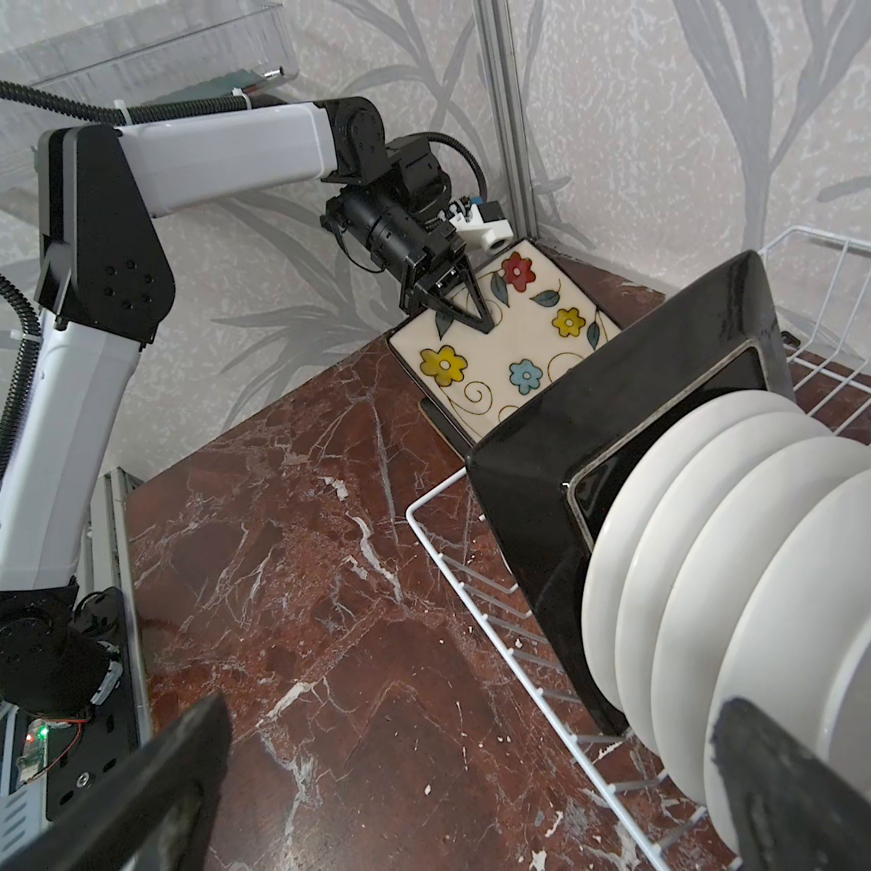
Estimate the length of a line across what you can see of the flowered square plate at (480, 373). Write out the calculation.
True size ≈ 20.5 cm
Edge pixels: (429, 391), (573, 282)
Apparent size = √((573 − 429)² + (391 − 282)²) = 181 px
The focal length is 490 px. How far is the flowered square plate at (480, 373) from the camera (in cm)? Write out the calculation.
Distance from the camera = focal length × true size / apparent size = 490 × 20.5 / 181 = 55.5 cm
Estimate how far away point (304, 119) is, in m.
0.418
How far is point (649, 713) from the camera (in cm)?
24.4
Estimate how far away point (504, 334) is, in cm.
53.3
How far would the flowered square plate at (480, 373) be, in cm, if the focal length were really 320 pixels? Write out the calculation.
Distance from the camera = focal length × true size / apparent size = 320 × 20.5 / 181 = 36.2 cm
